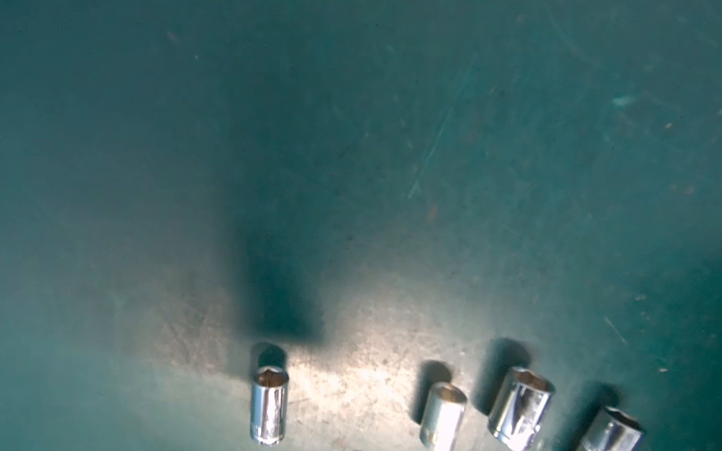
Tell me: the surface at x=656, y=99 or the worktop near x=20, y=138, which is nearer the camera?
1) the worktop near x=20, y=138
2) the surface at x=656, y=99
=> 1
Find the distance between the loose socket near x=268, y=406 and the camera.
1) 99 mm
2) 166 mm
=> 1
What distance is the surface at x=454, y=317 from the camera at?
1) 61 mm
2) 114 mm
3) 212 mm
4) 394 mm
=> 2
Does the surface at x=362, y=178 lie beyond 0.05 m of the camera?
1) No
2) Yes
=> 2
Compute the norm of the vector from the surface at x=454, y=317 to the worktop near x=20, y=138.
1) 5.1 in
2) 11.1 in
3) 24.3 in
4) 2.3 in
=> 1
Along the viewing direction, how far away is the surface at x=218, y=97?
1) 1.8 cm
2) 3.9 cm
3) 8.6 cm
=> 3
